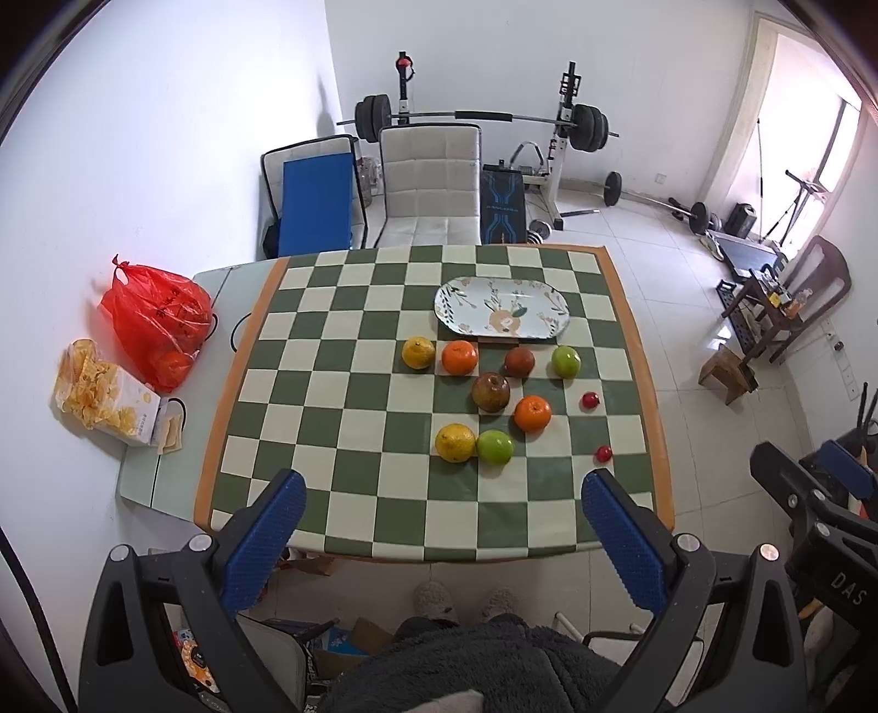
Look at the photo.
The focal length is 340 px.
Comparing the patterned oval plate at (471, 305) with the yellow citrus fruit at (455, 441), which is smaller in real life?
yellow citrus fruit

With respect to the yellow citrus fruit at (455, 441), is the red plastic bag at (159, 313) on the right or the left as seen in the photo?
left

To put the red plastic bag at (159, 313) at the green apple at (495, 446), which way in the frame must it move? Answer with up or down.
down

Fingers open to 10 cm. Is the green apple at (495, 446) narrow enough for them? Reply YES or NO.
YES.

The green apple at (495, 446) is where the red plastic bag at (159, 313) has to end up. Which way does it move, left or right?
right

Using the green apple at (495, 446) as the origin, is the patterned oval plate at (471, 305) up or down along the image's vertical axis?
up

